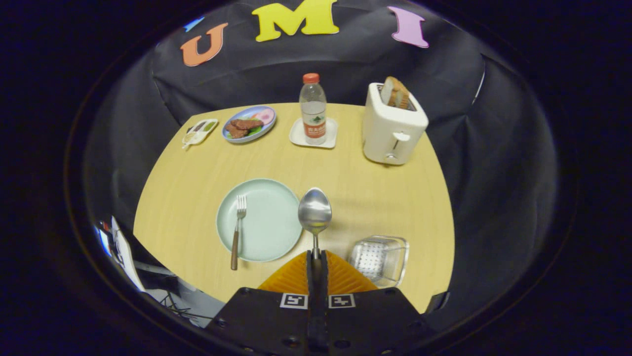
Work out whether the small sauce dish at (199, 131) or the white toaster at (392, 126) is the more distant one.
Farther: the small sauce dish
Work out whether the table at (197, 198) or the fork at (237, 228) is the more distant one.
Farther: the table
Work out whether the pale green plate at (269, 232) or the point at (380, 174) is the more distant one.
Farther: the point at (380, 174)
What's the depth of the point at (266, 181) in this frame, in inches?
Maybe 13.9 inches.
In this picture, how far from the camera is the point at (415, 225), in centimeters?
It's roughly 30.3 centimeters from the lens.
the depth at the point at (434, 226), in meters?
The camera is 0.294 meters from the point at (434, 226).
